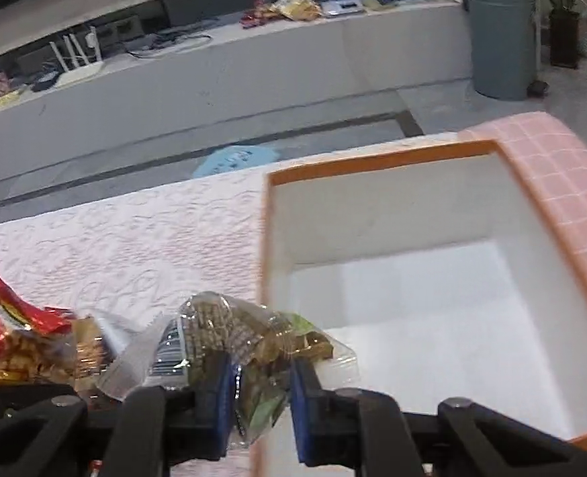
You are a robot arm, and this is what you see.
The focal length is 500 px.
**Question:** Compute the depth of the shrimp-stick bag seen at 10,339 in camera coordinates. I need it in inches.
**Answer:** 5.6 inches

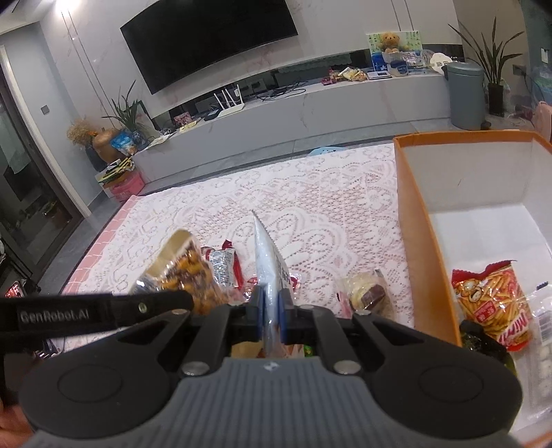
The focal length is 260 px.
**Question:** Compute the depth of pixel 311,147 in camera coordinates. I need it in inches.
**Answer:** 58.0 inches

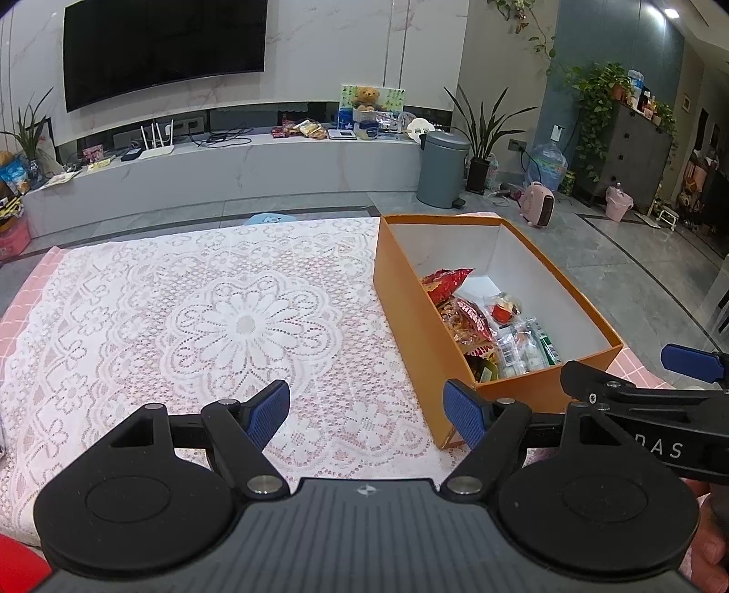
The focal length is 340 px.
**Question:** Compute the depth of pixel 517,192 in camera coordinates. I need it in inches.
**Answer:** 79.1 inches

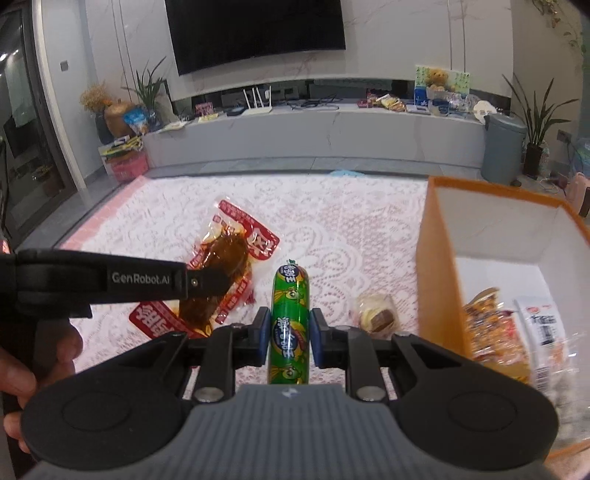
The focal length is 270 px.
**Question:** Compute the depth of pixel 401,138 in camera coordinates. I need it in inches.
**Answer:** 56.2 inches

